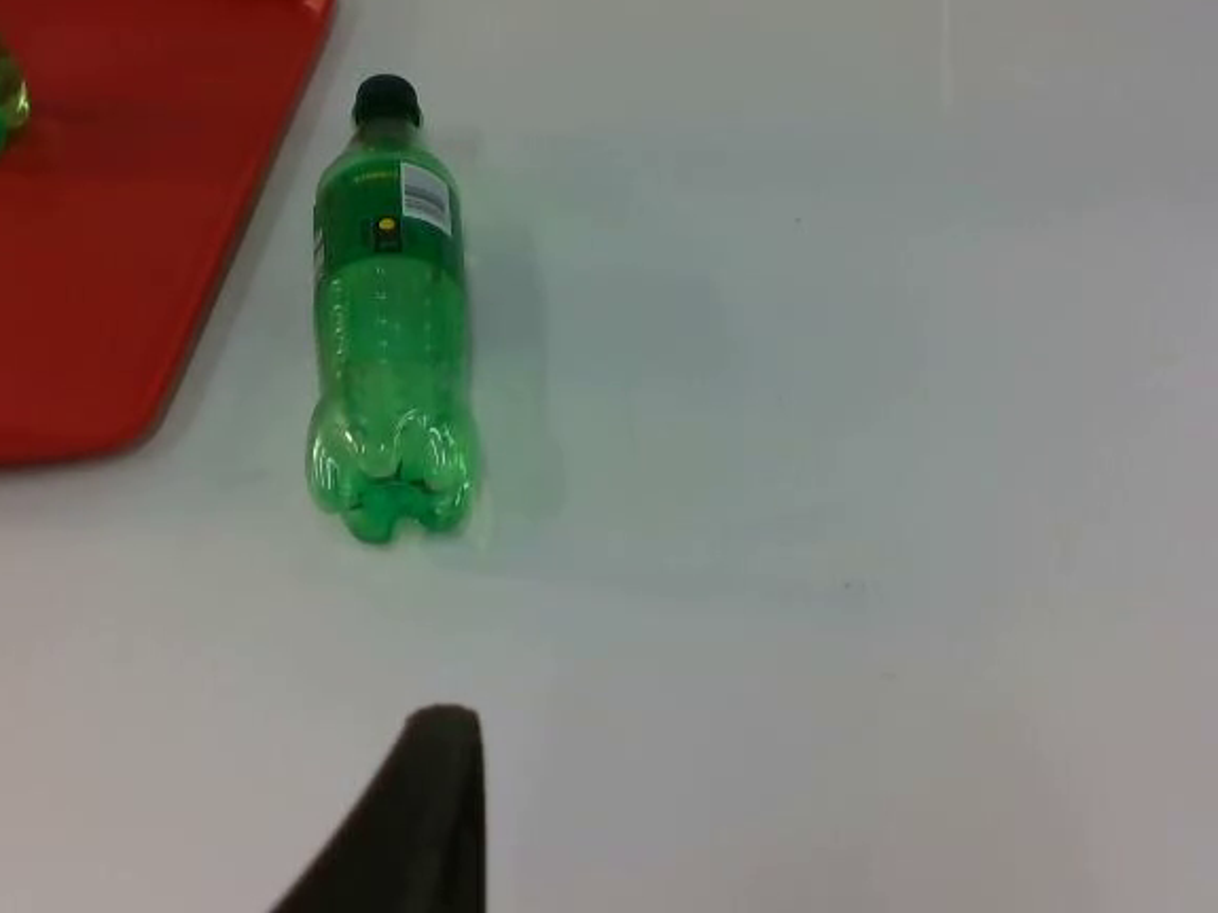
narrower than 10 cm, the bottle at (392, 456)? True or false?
True

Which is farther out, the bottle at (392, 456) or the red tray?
The red tray

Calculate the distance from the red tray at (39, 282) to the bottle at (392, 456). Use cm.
21.4 cm

